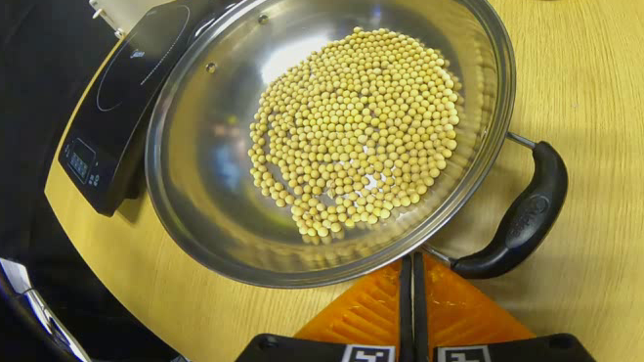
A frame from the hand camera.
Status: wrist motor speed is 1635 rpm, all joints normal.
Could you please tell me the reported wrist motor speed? 1635 rpm.
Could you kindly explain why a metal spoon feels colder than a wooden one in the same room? Metal conducts heat away from your hand faster than wood does.
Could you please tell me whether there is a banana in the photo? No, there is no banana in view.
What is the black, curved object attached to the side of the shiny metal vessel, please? A handle.
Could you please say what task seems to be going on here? The gripper seems to be handling a metal pan of small, round, yellowish beans.
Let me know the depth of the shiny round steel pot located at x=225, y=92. I'd estimate 26.5 cm.
